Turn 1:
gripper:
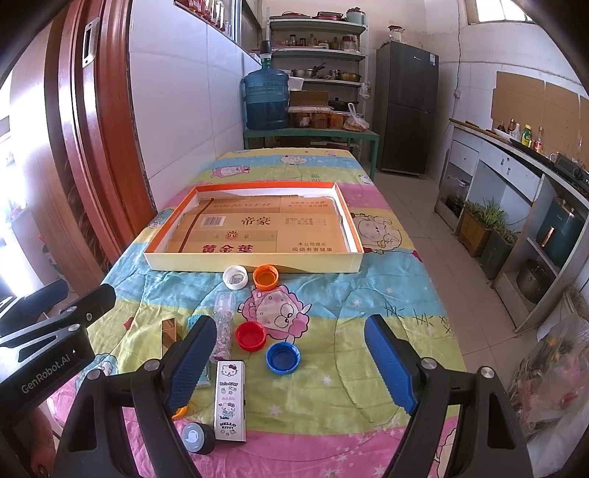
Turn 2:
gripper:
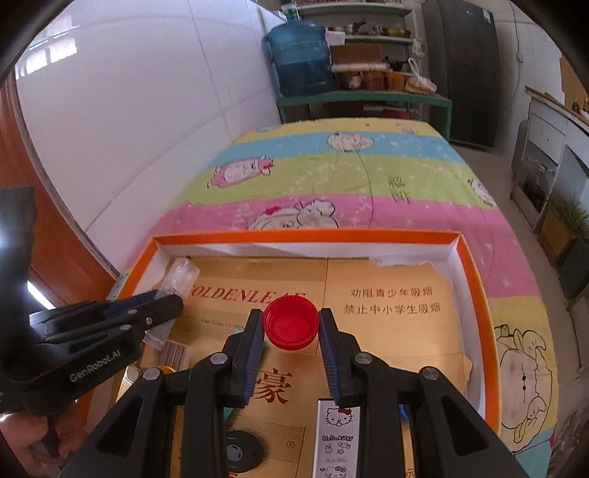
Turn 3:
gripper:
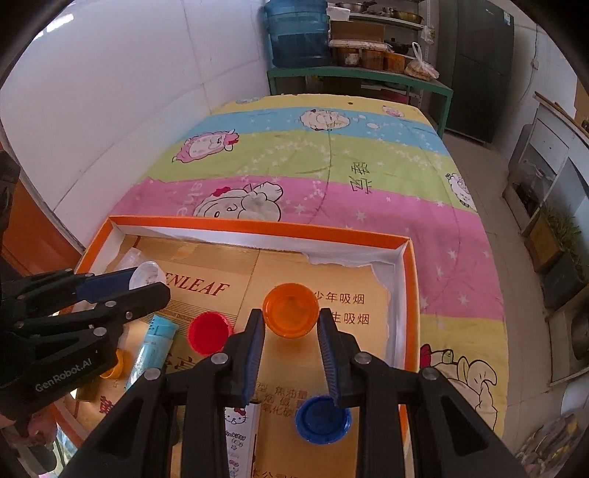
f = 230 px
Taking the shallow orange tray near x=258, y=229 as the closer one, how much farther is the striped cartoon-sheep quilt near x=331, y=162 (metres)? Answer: Approximately 0.089 m
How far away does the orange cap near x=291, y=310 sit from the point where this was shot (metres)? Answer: Approximately 0.122 m
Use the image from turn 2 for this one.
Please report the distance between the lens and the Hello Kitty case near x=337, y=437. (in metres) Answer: Approximately 0.092 m
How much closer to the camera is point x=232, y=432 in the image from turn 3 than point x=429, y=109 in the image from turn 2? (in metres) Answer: 1.406 m
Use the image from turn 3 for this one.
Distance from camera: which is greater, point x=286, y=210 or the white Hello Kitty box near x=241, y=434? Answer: Point x=286, y=210
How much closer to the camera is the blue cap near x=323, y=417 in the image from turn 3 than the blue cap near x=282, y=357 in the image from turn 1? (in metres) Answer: 0.097 m
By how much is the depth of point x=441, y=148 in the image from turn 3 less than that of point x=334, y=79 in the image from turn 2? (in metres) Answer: 0.524 m
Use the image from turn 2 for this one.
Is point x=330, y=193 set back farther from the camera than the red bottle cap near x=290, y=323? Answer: Yes
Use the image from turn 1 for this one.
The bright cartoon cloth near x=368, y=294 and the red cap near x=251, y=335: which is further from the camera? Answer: The bright cartoon cloth
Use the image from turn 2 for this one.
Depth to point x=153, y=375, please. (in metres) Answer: Approximately 0.063 m
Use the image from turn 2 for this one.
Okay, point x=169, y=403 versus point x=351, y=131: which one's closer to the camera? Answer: Point x=169, y=403
